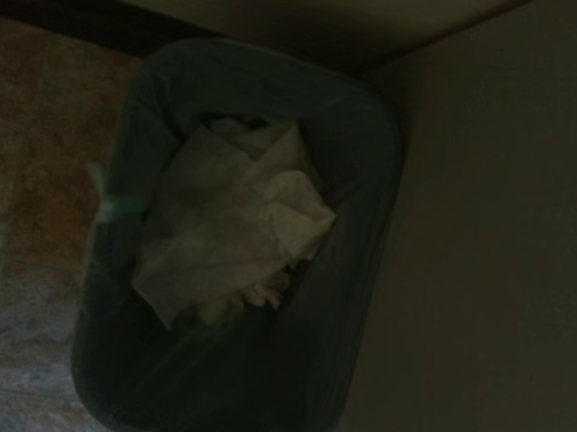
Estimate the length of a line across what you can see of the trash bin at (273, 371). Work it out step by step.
Physical span ~ 26.8 cm
Edge pixels: (96, 217), (373, 284)
Apparent span = sqrt((373 - 96)**2 + (284 - 217)**2) = 285 px
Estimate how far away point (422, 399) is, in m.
0.427
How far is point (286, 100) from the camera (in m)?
0.538
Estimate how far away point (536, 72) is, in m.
0.372
